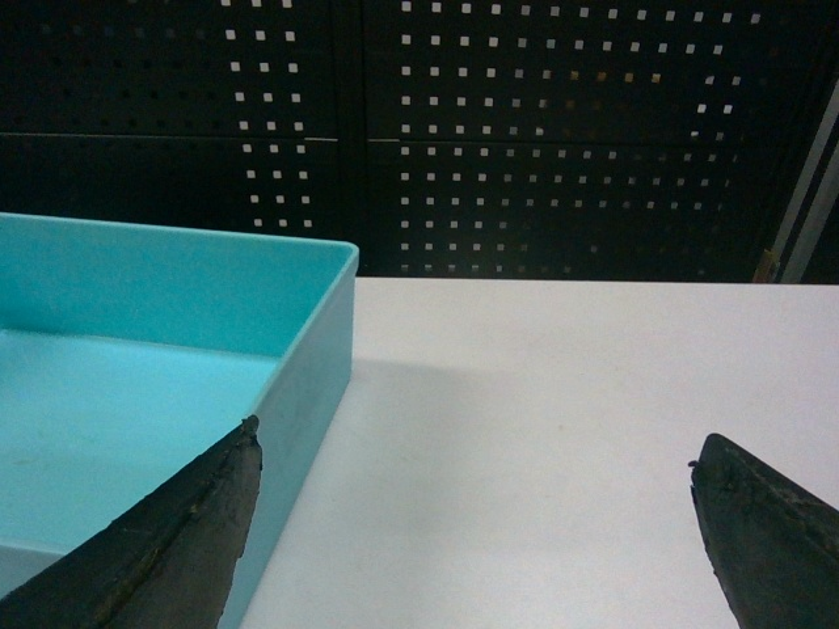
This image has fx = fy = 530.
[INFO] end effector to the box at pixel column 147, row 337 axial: 11in
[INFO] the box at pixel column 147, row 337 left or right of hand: left
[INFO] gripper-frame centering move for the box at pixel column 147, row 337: 9in left and 6in down
